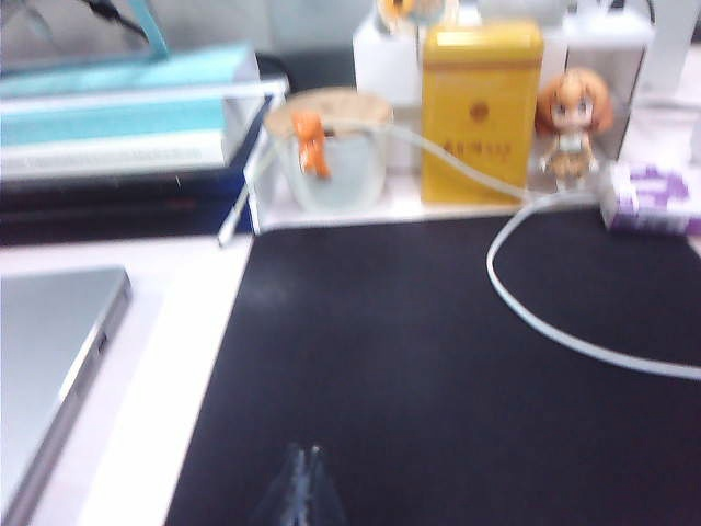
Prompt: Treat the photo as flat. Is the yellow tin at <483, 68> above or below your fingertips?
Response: The yellow tin at <483, 68> appears above the fingertips in the photo.

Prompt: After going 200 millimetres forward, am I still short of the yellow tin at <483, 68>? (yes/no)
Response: Yes

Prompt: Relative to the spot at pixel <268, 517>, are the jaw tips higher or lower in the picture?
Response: In the picture, the jaw tips appear higher than the spot at pixel <268, 517>.

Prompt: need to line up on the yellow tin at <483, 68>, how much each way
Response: The move is 92 millimetres right and 13 millimetres up.

